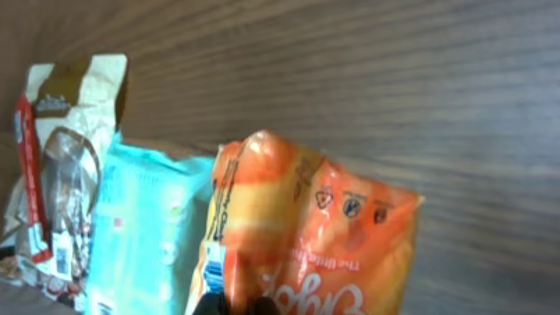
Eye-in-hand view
Which one is farther, camera-wise: the spot at pixel (477, 137) or the spot at pixel (205, 131)?
=> The spot at pixel (205, 131).
How far from the camera would you say the spot at pixel (141, 163) is? [m] Roughly is fine.
=> ~0.22 m.
camera to the spot at pixel (354, 49) longer than camera to the spot at pixel (506, 140)?
=> Yep.
Find the distance between the spot at pixel (304, 87) and the camera. [m] Roughly is fine.
=> ~0.30 m.
Kindly provide the distance between the spot at pixel (354, 49) and the spot at pixel (205, 131). [m] Roughly is fine.
=> ~0.13 m.
